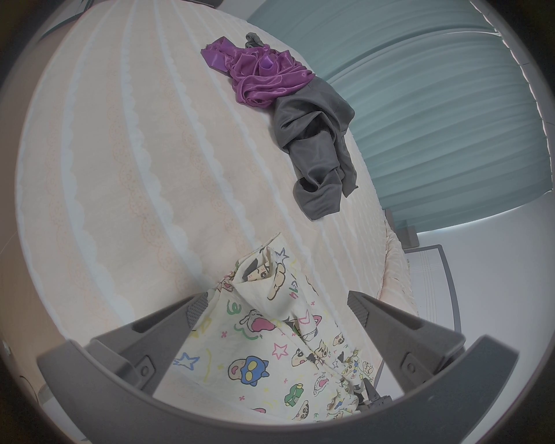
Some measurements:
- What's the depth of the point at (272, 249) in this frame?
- 0.191 meters
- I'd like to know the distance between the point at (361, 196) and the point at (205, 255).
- 0.685 meters
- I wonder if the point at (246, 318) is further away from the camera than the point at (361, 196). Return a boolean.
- false
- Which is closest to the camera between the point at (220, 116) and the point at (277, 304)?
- the point at (277, 304)
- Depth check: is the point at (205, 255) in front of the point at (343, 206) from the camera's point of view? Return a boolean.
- true
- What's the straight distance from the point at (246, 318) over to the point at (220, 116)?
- 0.272 meters
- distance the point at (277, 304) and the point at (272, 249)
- 0.067 meters
